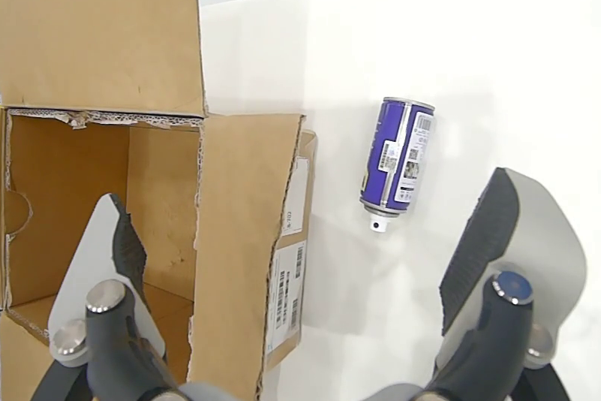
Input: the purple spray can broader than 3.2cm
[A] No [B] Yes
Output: B
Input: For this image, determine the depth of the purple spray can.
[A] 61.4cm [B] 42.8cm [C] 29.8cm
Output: C
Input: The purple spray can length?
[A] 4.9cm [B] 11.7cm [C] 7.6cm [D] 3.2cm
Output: B
